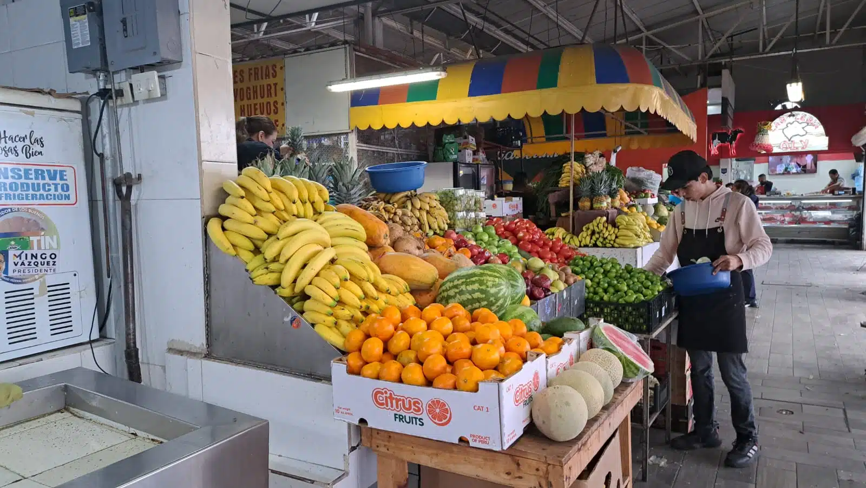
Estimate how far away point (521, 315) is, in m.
2.652
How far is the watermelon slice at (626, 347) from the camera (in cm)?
246.3
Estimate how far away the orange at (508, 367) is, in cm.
191.7
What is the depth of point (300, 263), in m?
2.373
